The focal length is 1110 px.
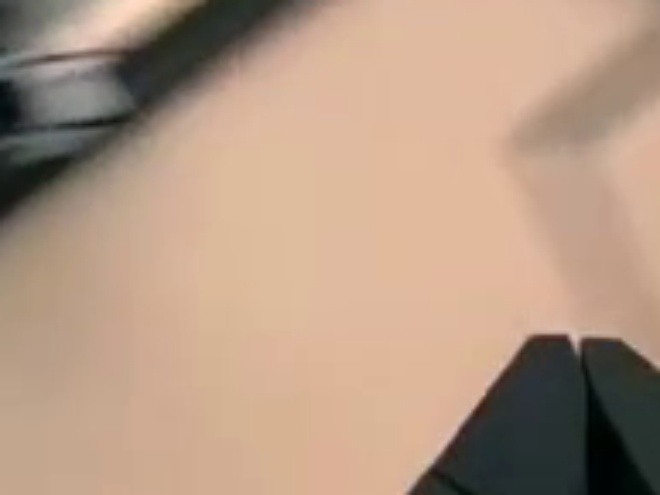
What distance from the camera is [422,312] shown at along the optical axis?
524 mm

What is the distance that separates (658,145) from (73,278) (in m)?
0.34

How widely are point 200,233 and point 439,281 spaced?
0.16 metres

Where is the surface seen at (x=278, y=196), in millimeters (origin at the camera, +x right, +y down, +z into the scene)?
(-26, -29, 624)

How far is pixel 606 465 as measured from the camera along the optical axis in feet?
0.27

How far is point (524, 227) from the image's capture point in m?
0.53

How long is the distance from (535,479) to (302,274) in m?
0.50

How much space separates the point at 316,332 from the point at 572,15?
0.779 ft

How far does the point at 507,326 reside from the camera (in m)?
0.50

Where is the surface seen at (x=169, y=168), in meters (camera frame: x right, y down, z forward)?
(-0.094, -0.048, 0.683)

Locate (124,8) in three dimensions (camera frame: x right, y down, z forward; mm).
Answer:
(-142, -170, 802)

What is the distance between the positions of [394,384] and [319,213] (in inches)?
5.15

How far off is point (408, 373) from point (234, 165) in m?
0.21

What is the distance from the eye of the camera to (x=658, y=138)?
0.53 meters

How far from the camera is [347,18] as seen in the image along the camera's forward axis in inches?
27.93

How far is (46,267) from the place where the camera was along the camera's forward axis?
0.67 meters

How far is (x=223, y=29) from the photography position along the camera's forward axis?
0.75m

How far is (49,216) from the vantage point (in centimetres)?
70.2
